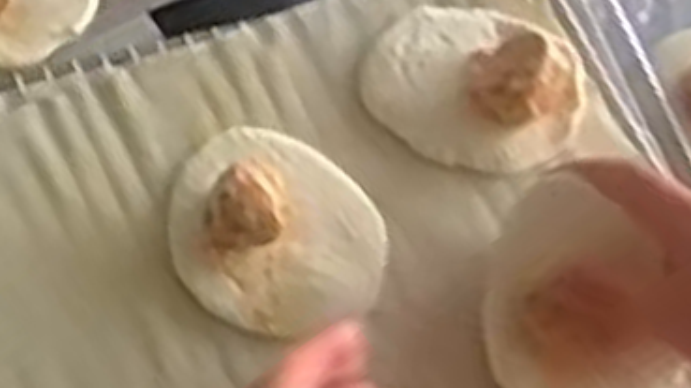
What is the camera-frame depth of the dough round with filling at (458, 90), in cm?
69.6
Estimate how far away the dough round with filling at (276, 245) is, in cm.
64.9
